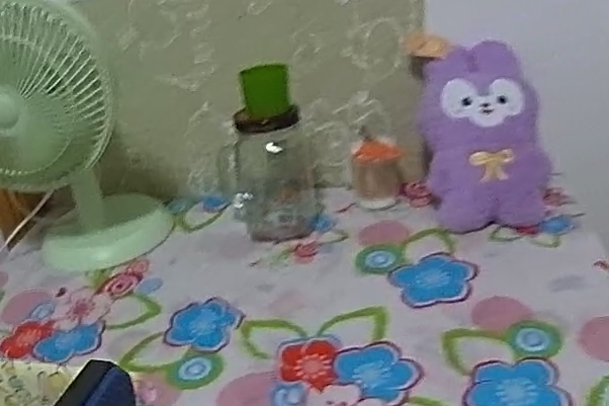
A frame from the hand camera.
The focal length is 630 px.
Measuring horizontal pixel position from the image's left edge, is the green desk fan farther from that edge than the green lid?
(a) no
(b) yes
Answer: (a) no
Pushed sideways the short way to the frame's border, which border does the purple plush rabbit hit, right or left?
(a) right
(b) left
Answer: (a) right
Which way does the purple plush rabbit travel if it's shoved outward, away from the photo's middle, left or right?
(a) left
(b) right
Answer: (b) right
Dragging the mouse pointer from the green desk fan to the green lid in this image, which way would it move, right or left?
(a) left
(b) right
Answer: (b) right
